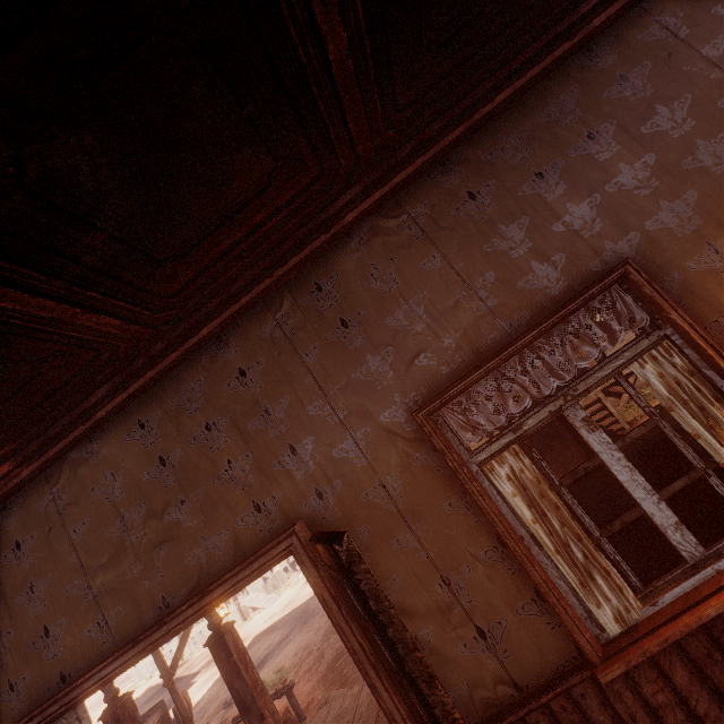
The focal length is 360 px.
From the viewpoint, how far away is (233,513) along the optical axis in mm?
2482

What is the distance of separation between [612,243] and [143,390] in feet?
11.0

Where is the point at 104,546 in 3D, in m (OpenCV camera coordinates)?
(-1.88, 1.35, 2.64)

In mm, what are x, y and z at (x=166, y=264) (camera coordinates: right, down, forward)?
(-1136, -570, 2107)

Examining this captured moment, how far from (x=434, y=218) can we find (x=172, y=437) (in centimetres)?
243

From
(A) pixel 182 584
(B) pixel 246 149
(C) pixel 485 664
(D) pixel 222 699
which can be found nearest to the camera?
(B) pixel 246 149

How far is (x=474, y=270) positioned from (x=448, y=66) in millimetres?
1191

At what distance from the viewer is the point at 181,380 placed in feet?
8.86

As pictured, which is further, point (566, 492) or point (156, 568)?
point (156, 568)

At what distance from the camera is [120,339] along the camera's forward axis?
241 cm

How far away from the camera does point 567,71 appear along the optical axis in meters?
2.42

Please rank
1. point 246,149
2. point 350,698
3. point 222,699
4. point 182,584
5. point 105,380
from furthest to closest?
1. point 222,699
2. point 350,698
3. point 105,380
4. point 182,584
5. point 246,149

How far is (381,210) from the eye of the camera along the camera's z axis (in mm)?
2559

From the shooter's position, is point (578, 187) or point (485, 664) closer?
point (485, 664)

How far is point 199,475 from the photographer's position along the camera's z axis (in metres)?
2.57

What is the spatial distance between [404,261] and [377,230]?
1.02 ft

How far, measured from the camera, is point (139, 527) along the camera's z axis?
261 centimetres

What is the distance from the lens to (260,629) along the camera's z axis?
54.7 feet

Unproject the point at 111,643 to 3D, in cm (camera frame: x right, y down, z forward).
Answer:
(-175, 197, 254)

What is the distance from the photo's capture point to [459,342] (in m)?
2.33

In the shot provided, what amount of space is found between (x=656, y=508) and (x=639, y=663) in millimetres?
792

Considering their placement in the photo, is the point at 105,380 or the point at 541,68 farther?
the point at 105,380

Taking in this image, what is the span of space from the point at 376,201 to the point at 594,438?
2.03m
